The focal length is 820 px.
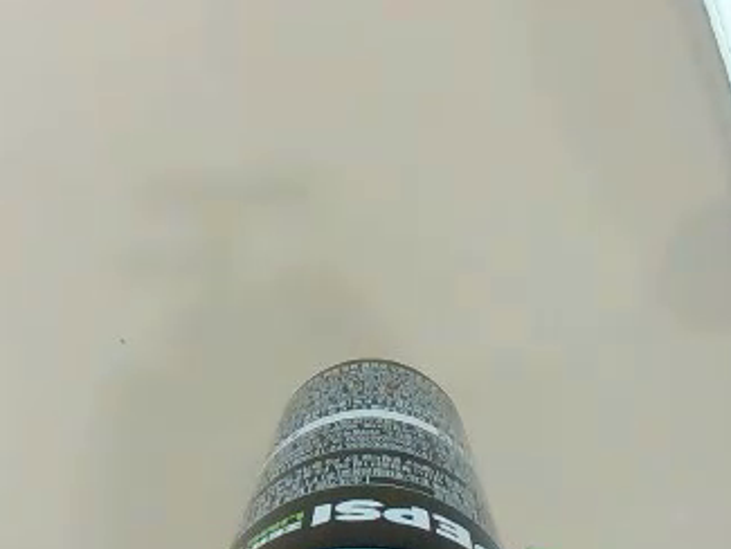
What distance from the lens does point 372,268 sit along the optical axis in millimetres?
392

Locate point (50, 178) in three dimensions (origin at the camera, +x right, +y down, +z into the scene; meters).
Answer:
(-0.160, -0.052, 0.397)

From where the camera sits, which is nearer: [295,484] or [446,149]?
[295,484]

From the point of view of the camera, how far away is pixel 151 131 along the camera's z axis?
39.3 cm

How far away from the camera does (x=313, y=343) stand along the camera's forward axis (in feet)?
1.30

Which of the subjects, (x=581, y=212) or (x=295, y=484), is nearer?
(x=295, y=484)

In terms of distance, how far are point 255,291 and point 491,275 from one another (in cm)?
11.5

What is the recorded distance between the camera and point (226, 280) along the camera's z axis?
0.40 meters

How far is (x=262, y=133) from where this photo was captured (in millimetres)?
390

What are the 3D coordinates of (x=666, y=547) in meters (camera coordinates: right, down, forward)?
(0.163, 0.138, 0.395)

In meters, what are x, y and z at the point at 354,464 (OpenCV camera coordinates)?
(-0.002, 0.034, 0.143)

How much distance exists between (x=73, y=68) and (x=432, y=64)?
18.1 cm

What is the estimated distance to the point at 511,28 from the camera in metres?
0.38

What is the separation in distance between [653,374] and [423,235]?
0.13 meters

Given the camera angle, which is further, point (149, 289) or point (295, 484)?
point (149, 289)

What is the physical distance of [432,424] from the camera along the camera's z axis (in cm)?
17.8

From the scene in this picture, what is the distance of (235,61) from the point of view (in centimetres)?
38.8

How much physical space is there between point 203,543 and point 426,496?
31.0cm

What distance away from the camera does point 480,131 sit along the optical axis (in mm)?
384

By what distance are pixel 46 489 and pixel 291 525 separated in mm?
340

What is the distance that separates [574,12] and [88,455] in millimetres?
337
